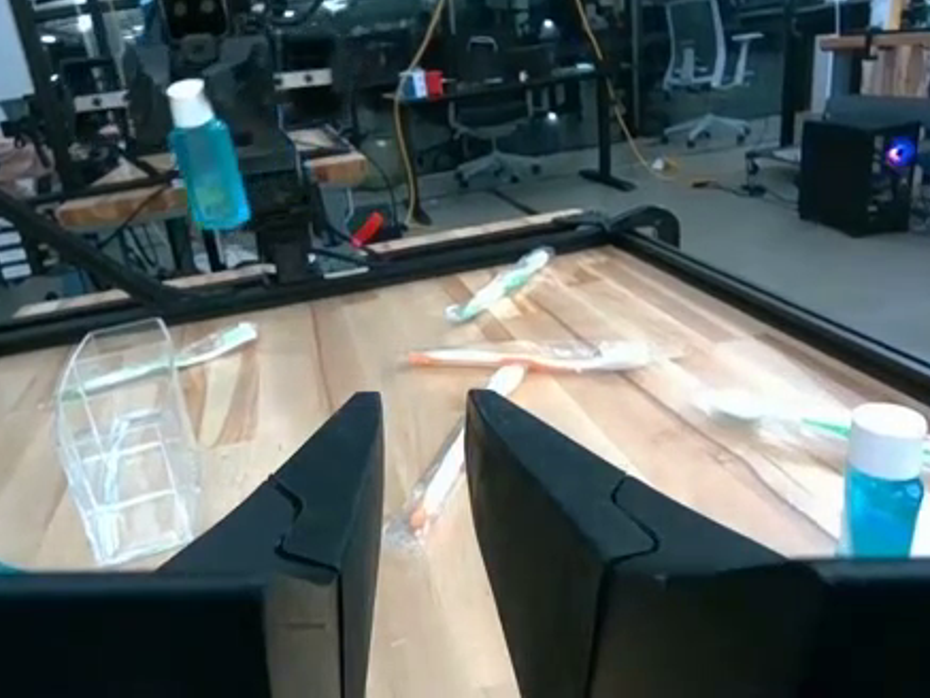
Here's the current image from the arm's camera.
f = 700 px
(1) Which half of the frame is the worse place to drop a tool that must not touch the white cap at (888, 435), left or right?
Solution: right
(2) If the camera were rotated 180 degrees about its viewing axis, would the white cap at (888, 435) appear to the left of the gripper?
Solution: yes
